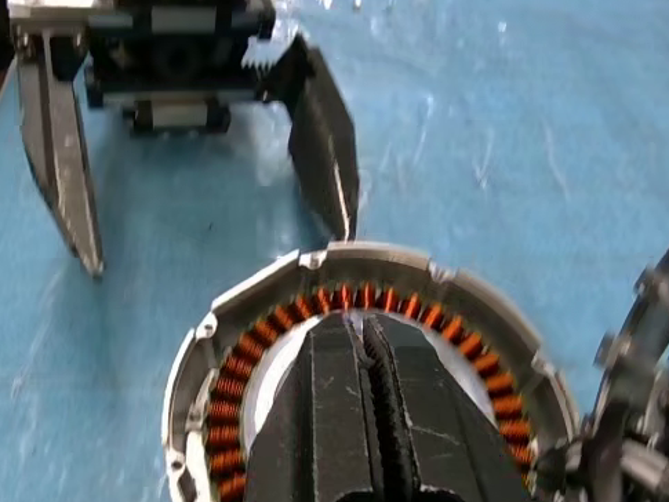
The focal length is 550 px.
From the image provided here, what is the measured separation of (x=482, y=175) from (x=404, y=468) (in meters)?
0.182

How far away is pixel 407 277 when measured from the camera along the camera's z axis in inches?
5.83

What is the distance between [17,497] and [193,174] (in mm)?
124

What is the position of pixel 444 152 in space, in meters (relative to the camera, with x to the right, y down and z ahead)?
(0.046, -0.041, 0.234)

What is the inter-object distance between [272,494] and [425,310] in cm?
9.3

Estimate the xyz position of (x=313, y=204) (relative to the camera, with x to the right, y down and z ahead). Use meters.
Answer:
(-0.007, -0.014, 0.174)

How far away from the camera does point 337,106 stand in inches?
7.16

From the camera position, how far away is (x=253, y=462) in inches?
2.52

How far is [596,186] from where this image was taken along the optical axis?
230 mm

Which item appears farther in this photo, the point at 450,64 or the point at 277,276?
the point at 450,64

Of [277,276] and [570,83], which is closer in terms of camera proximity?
[277,276]

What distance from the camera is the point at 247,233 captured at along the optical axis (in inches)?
7.56

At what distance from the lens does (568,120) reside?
0.256 metres

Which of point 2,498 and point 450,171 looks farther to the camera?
point 450,171

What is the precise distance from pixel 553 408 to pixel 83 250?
0.397 ft

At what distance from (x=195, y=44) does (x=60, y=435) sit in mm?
128

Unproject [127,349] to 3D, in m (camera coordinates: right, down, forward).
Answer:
(-0.064, 0.031, 0.162)

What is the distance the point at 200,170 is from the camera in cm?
21.0

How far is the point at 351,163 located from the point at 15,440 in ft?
0.414

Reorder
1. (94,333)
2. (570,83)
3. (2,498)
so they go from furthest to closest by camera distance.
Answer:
(570,83) > (94,333) > (2,498)

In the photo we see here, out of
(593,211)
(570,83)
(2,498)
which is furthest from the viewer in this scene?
(570,83)

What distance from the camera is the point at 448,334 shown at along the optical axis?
0.143m

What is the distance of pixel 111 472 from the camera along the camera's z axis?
14.0cm
